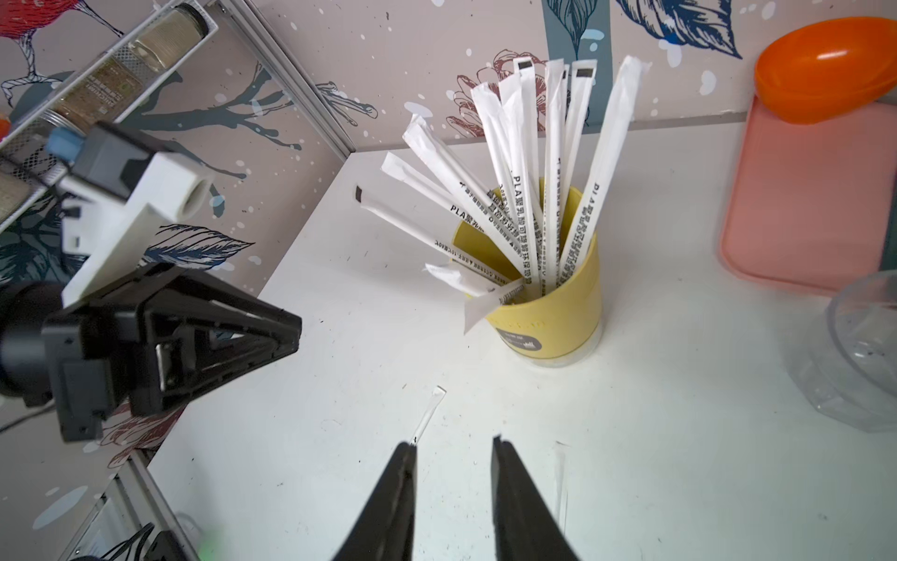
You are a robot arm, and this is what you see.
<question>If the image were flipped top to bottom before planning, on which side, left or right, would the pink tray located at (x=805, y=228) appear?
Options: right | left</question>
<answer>right</answer>
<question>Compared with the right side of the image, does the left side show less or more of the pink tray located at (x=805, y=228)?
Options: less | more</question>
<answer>less</answer>
